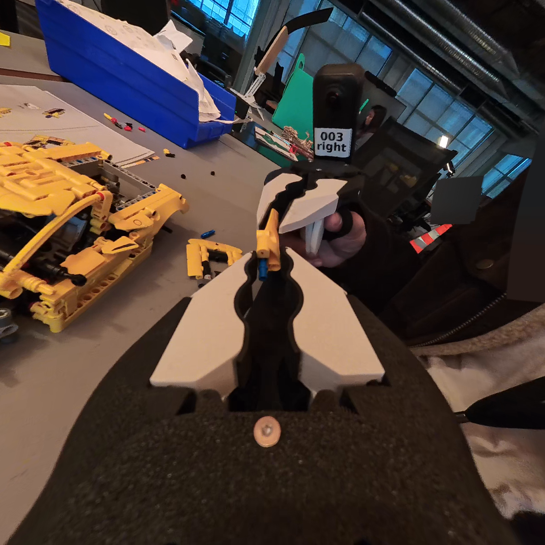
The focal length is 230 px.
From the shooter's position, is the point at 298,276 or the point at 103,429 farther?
the point at 298,276

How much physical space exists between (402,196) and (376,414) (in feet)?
3.927

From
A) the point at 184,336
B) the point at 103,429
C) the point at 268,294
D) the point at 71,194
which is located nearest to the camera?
the point at 103,429

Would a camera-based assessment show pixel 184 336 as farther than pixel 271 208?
No

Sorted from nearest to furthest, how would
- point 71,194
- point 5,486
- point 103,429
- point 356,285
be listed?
point 103,429 → point 5,486 → point 71,194 → point 356,285

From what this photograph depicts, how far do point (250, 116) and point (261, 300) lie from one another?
1.129 metres

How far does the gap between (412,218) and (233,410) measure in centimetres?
396.1

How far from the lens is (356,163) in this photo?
126.2cm

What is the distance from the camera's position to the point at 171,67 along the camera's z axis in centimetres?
43.2

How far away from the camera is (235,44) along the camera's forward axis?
16.010 ft

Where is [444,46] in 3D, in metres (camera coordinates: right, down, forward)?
(3.077, -4.049, 4.100)

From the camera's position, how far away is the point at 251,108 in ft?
4.117

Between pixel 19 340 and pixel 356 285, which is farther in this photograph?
pixel 356 285

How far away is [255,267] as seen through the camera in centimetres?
12.4

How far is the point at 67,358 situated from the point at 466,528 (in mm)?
195

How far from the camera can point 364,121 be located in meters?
2.080

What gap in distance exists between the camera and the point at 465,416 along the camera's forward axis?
199mm

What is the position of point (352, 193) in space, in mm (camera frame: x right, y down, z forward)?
(68, -68, 195)

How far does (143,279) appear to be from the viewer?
0.210 m

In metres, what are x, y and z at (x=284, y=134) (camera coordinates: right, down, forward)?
(0.056, -0.662, 1.096)

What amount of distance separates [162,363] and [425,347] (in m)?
0.293

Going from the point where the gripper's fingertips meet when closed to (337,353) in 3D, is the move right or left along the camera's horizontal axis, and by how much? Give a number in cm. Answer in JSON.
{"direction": "right", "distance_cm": 2.0}

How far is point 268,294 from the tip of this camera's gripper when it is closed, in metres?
0.107

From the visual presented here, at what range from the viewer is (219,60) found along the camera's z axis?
15.269 feet

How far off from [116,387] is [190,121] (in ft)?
1.559

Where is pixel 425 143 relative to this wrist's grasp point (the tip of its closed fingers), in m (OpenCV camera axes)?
(0.697, -0.576, 0.892)

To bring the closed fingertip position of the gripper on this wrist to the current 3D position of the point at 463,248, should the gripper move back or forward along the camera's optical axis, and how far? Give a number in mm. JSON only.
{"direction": "forward", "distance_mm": 102}
